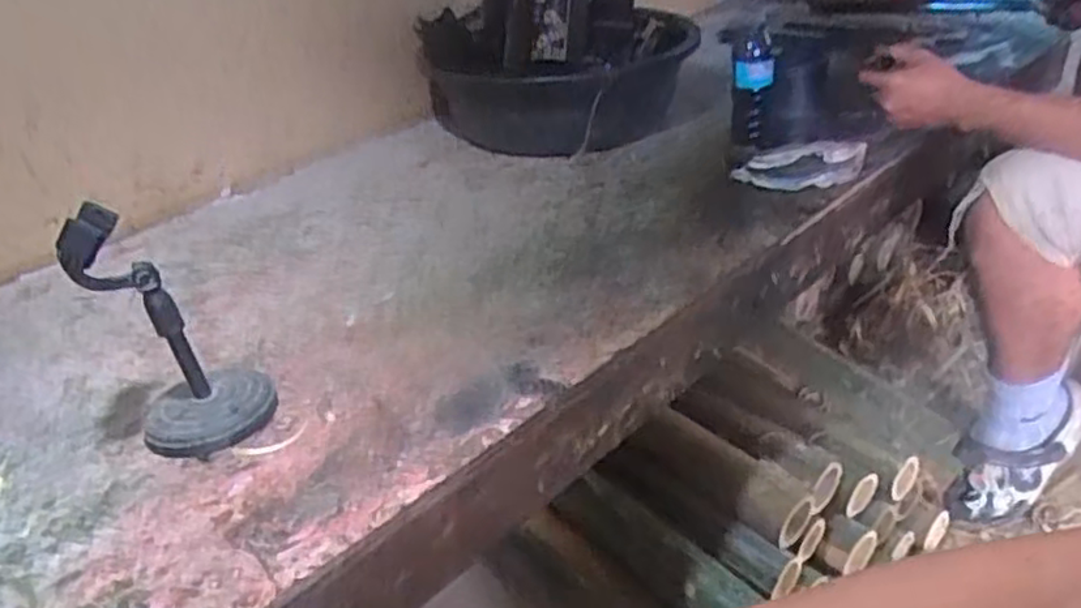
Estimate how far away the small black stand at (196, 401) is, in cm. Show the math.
Edge pixels: (65, 221), (260, 430)
True size ≈ 23.0 cm
Size in pixels = √((260 - 65)² + (430 - 221)²) = 286 px
Focal length ≈ 810 px
Distance from the camera = focal length · true size / size in pixels = 810 · 23.0 / 286 = 65.1 cm
